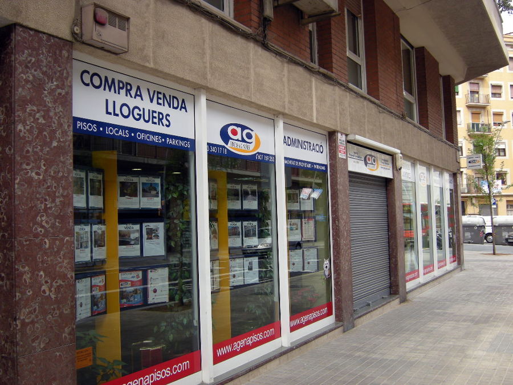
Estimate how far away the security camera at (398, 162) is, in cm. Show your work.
Opposite edges: (398, 153), (398, 170)
True size ≈ 30.7 cm
Size in pixels = 170 − 153 = 17 px
Focal length ≈ 560 px
Depth = focal length × true size ÷ size in pixels = 560 × 30.7 ÷ 17 = 1011.3 cm
